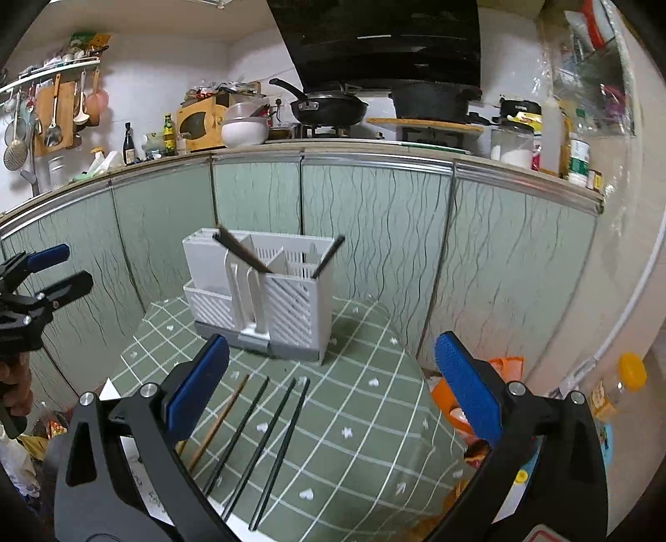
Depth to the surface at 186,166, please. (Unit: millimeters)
821 millimeters
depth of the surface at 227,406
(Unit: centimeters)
30.0 centimeters
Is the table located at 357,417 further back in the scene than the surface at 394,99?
nope
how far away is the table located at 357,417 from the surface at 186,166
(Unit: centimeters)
98.2 centimeters
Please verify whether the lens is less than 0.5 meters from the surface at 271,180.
nope
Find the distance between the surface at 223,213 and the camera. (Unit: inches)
39.2 inches
